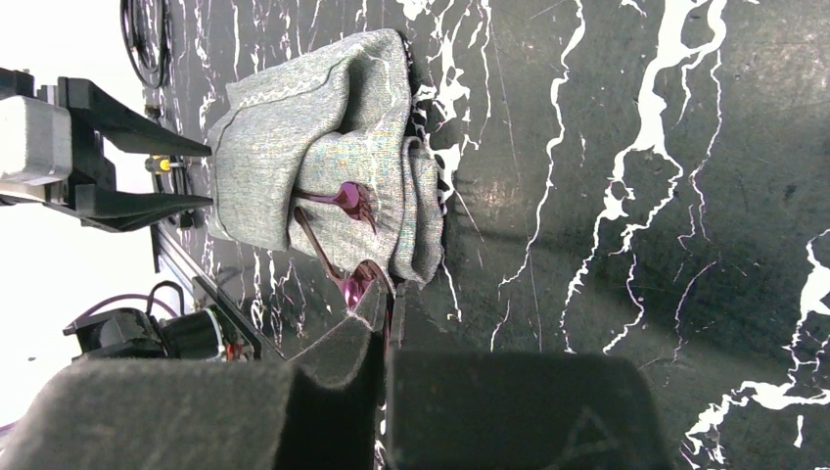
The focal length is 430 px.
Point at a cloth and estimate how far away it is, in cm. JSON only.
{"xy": [306, 136], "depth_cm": 25.7}
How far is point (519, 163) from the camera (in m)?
0.193
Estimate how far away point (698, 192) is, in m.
0.144
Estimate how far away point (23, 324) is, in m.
0.632
